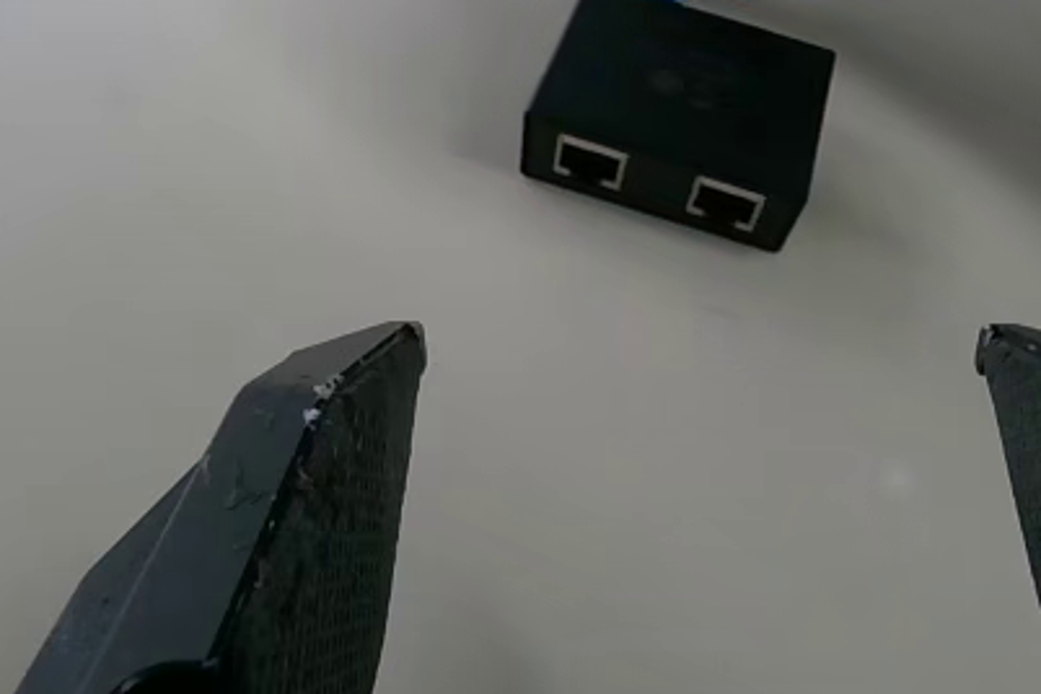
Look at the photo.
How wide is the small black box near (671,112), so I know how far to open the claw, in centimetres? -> 5.4 cm
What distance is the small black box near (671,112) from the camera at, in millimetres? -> 198 mm
